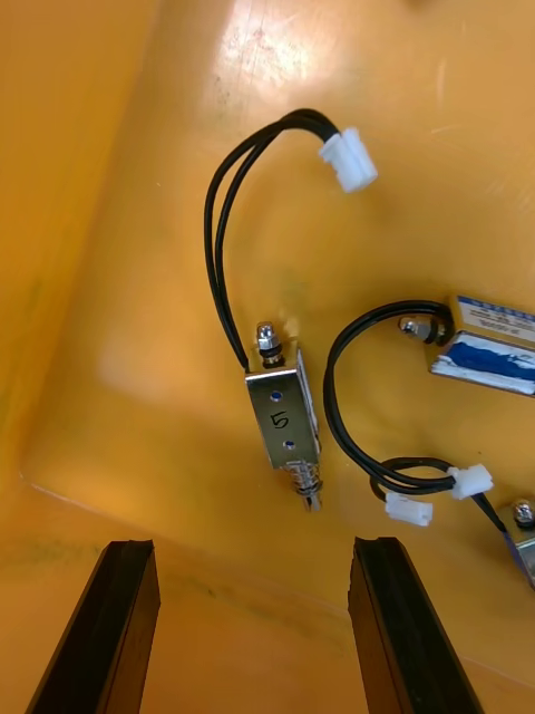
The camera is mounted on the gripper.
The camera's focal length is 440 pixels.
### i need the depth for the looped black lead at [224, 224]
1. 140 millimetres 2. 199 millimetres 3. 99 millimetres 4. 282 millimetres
3.

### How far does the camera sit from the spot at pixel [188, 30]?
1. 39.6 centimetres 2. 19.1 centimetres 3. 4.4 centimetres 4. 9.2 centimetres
4.

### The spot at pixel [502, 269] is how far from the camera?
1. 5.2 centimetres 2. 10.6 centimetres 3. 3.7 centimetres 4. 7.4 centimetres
2.

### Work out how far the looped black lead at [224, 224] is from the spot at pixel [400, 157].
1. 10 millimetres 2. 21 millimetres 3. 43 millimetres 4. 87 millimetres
3.

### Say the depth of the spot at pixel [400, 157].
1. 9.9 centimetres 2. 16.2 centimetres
1.

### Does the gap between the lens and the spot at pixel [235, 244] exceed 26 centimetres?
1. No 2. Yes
1.

